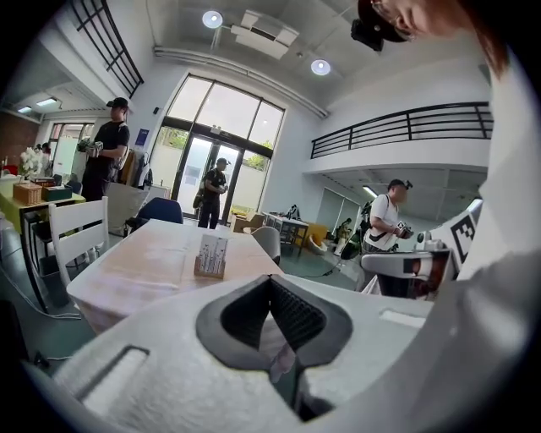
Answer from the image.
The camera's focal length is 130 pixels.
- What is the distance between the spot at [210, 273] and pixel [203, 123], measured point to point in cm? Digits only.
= 434
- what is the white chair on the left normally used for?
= sitting on
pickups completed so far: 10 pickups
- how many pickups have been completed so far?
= 10 pickups
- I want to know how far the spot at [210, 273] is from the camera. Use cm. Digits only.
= 39
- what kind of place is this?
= it's a bright indoor room with high ceilings, tall windows, tables and chairs.
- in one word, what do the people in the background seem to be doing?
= standing
